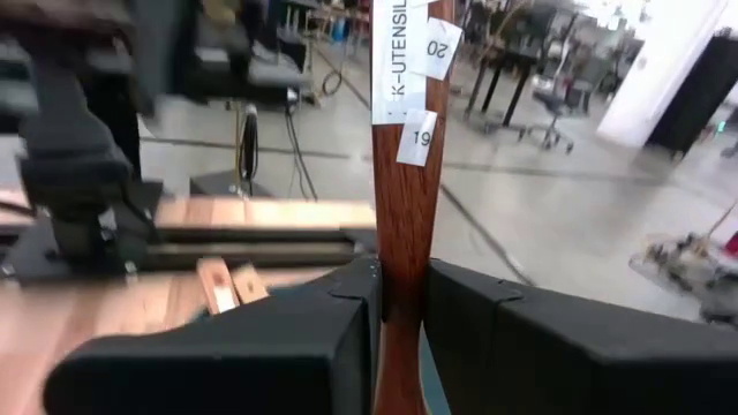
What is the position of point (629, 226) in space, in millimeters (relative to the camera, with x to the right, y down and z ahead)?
(2159, 144, 3084)

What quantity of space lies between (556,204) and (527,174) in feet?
1.85

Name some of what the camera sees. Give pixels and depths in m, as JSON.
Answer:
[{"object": "dark brown wooden spoon", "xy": [406, 173], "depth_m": 0.092}]

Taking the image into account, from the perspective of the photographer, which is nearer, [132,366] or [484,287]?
[132,366]

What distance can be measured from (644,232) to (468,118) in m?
2.50

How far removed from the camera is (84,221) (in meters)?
0.40

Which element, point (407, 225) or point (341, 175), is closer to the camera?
point (407, 225)

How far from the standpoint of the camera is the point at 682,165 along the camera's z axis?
513.2cm

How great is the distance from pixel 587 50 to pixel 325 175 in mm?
3946

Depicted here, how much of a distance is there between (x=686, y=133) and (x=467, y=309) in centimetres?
656.6

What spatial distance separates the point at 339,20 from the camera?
17.001 feet

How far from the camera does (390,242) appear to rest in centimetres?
9.7

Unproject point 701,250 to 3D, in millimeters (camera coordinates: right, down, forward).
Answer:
(2444, 305, 2726)

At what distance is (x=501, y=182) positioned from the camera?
3.29m

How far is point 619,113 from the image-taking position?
5.13m

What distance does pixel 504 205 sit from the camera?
291.2 centimetres

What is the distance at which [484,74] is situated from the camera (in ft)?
15.21

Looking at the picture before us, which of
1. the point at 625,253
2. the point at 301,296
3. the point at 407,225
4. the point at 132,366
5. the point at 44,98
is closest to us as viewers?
the point at 132,366
